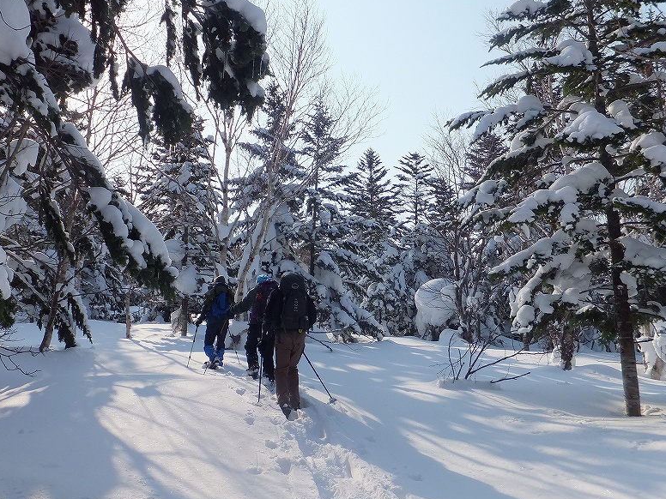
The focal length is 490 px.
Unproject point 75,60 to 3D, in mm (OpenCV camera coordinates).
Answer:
(-2282, -1678, 4179)

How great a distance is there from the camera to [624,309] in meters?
7.68

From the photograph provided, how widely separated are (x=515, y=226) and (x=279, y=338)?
4.17 metres

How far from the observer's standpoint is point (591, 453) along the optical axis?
5.13m

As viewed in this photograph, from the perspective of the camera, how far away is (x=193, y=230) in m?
19.0

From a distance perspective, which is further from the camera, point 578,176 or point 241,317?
point 241,317

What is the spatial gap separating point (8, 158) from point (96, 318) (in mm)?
29553

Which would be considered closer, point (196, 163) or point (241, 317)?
point (241, 317)

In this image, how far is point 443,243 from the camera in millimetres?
27773

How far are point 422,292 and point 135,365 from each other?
738 inches

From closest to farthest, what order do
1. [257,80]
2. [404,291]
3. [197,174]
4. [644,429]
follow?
1. [257,80]
2. [644,429]
3. [197,174]
4. [404,291]

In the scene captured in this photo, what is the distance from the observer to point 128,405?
5915 mm

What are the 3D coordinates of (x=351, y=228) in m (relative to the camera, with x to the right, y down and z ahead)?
(0.68, -0.81, 19.02)

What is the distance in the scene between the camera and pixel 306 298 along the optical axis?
735cm

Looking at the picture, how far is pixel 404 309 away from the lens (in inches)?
1181

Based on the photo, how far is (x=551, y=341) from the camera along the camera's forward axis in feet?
54.3

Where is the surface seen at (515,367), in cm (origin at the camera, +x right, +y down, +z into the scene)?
(460, 300, 1267)

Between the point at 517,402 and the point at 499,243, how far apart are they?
9.01 m

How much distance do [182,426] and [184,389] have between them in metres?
1.61

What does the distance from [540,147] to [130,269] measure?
6844 mm

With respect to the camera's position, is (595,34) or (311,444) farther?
(595,34)

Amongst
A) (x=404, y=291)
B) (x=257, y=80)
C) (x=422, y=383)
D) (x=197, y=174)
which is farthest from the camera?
(x=404, y=291)

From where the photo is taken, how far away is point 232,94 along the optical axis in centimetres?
457
